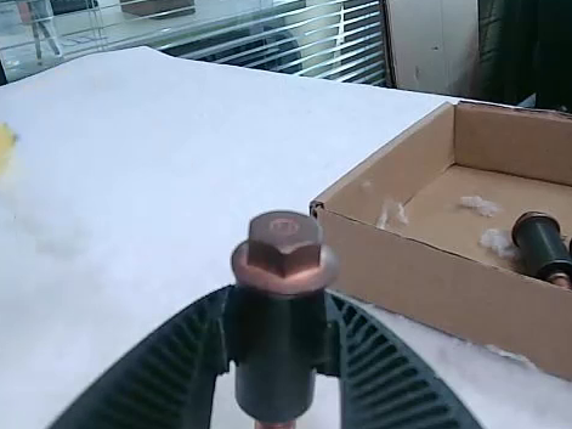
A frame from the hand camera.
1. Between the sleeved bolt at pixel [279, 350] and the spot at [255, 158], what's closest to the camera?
sleeved bolt at pixel [279, 350]
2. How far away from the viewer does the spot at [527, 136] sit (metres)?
0.323
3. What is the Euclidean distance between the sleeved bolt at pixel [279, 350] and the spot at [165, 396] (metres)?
0.028
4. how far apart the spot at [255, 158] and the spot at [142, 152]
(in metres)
0.095
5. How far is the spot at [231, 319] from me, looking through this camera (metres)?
0.117
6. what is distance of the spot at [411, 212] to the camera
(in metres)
0.309
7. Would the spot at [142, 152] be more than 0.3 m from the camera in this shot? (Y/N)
Y
